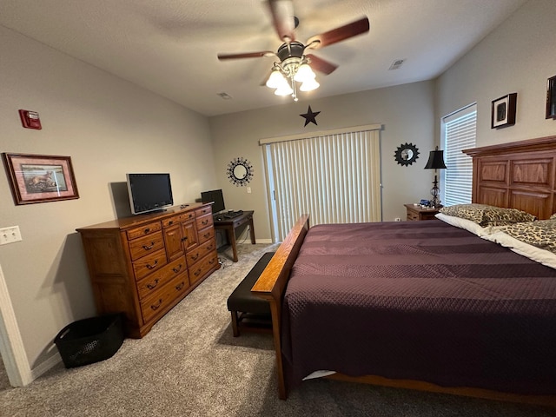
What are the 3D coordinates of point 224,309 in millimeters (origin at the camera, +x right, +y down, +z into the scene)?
(-589, 1116, 2457)

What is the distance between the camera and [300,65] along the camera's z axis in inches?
73.7

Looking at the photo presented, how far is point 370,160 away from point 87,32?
154 inches

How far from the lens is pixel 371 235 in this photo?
7.16ft

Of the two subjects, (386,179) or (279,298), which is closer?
(279,298)

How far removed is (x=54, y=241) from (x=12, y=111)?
1062 millimetres

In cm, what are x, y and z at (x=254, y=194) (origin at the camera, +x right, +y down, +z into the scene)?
(-47, -30, 459)

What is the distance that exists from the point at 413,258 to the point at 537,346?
2.25 ft

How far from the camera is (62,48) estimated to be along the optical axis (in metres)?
2.01

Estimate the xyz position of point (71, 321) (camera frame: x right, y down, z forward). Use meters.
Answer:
(-1.88, 1.03, 2.03)

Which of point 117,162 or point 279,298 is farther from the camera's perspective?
point 117,162

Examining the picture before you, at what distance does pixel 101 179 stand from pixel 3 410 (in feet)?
6.17

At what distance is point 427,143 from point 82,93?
473 cm

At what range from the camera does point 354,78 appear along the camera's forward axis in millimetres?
3252

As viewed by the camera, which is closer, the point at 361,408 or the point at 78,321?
the point at 361,408

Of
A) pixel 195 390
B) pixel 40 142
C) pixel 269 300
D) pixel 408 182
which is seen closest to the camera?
pixel 269 300

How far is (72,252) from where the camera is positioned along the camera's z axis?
2049 mm

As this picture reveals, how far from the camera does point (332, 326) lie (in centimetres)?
123

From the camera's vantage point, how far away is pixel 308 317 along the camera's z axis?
1.26 m

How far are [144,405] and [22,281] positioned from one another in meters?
1.35

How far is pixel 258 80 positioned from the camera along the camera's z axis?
2.99 meters

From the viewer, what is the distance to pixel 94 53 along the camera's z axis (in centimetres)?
213

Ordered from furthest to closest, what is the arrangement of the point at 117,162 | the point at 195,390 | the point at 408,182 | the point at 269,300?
the point at 408,182 → the point at 117,162 → the point at 195,390 → the point at 269,300
